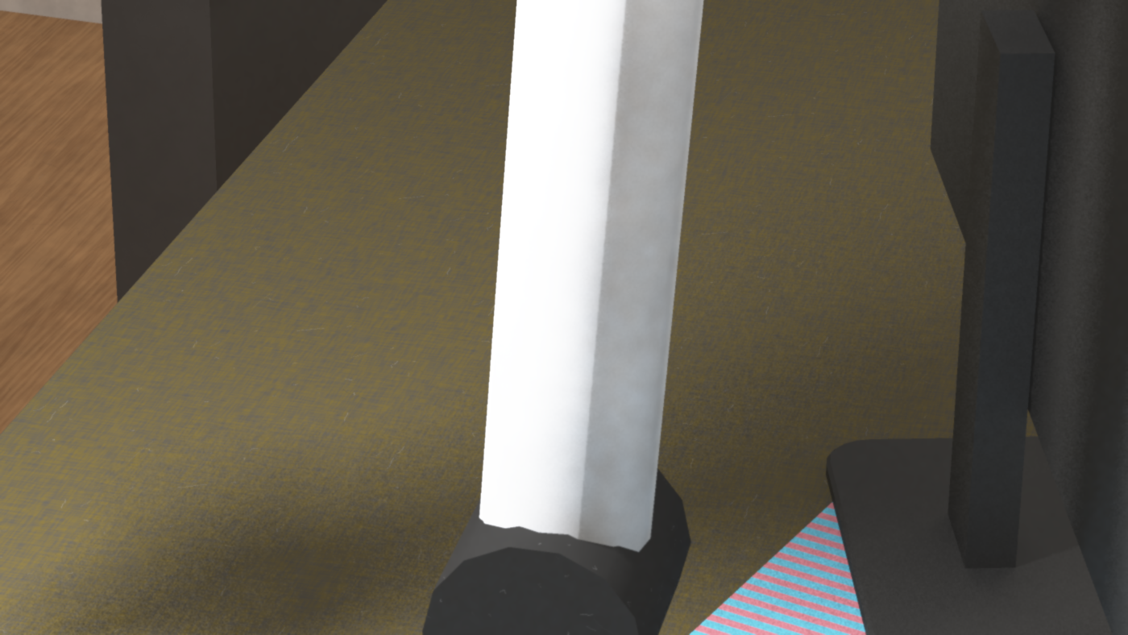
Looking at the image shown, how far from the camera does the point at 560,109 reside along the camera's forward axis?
50.58 inches

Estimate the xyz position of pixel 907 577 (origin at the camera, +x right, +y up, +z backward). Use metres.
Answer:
(0.167, -0.126, -1.663)

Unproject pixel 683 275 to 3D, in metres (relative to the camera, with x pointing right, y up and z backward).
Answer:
(0.070, 0.024, -1.995)

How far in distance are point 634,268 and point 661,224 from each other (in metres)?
0.020

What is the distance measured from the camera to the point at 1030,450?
5.848ft

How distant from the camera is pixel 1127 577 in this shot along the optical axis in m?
1.424

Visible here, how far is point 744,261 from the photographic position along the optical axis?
2014 millimetres

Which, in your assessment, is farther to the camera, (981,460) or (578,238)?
(981,460)

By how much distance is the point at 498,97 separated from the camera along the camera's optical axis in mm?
2239

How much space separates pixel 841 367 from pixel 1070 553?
0.243m

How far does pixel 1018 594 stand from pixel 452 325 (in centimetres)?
42.1

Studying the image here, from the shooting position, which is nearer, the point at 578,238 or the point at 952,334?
the point at 578,238

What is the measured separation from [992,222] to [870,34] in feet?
2.532

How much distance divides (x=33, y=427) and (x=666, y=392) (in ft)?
1.120

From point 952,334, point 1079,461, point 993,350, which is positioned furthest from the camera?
point 952,334

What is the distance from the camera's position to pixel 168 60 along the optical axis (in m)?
2.404

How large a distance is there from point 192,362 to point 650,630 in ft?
1.893

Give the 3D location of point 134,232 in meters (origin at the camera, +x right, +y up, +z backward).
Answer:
(-0.311, 0.061, -2.471)

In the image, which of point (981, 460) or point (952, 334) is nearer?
point (981, 460)

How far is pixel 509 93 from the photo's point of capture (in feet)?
7.368

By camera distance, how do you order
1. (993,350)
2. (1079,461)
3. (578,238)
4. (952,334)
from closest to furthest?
1. (578,238)
2. (1079,461)
3. (993,350)
4. (952,334)

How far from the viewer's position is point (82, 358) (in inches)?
74.53

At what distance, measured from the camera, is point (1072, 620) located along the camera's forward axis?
1.628 metres
